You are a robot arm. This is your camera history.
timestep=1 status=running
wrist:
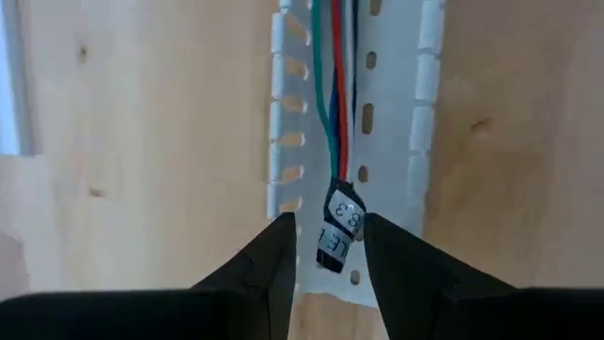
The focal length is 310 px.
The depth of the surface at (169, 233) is 19.1 cm.
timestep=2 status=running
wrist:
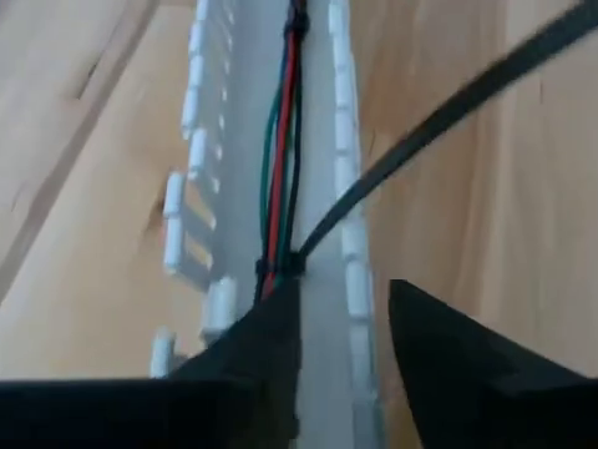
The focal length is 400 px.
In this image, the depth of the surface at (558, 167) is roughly 14.5 cm.
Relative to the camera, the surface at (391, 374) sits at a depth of 12.6 cm.
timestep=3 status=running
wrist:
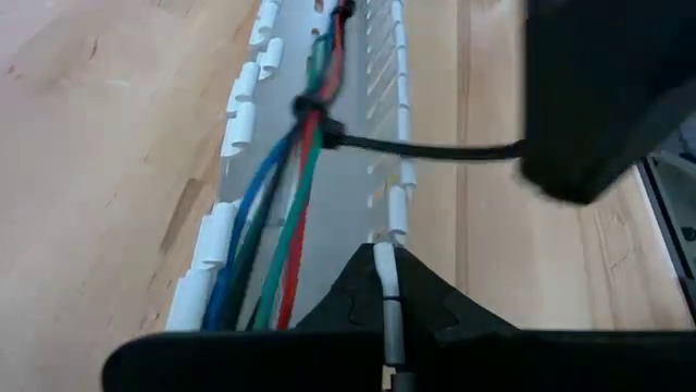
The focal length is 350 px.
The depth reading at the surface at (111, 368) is 3.5 cm.
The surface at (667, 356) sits 3.6 cm from the camera.
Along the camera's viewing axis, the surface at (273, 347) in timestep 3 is 3.5 cm out.
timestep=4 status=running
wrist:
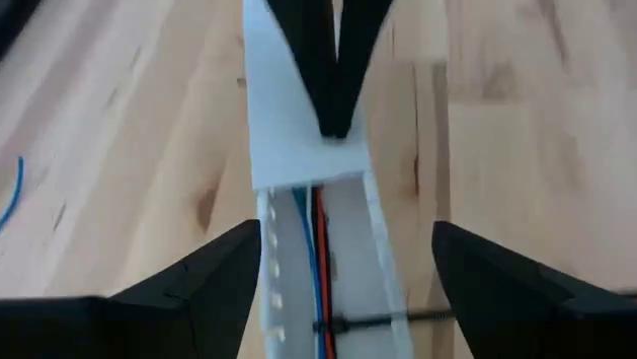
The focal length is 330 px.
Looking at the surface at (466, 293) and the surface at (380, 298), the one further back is the surface at (380, 298).
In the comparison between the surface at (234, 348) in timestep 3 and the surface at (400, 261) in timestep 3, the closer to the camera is the surface at (234, 348) in timestep 3.
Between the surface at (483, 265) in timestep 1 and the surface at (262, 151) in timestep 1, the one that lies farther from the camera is the surface at (262, 151) in timestep 1.
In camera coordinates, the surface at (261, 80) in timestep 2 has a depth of 17.8 cm.
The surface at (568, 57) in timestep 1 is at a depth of 11.2 cm.
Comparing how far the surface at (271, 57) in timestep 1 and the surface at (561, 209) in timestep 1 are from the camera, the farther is the surface at (271, 57) in timestep 1.
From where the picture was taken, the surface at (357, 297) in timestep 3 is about 7.0 cm away.
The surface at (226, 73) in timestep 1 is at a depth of 16.4 cm.
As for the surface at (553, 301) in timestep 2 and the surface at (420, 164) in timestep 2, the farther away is the surface at (420, 164) in timestep 2.
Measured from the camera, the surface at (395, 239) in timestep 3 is 10.3 cm away.
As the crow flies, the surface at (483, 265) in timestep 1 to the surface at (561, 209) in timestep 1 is 3.7 cm.
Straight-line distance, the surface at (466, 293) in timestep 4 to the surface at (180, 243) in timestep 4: 15.9 cm.
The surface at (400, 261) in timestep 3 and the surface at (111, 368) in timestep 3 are 6.6 cm apart.
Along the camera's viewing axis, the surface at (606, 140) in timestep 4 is 17.8 cm out.
